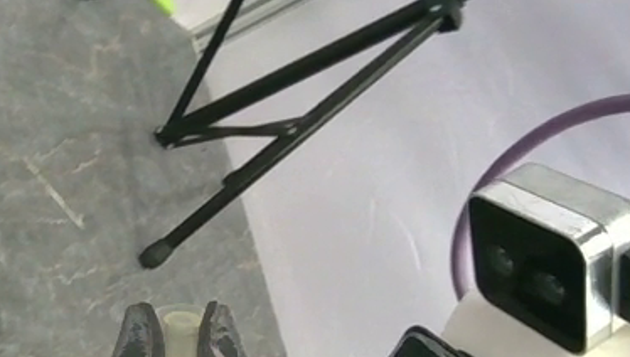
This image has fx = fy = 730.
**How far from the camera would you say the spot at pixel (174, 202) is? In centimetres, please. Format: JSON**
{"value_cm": 68.4}

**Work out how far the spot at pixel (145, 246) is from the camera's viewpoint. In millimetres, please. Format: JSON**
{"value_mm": 596}

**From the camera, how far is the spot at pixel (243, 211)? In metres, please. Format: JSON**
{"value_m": 0.849}

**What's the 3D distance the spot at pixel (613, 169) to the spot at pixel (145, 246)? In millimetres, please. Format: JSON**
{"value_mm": 480}

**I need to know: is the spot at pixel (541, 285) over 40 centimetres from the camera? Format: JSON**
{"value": false}

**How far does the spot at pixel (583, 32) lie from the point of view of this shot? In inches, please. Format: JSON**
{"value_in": 32.5}

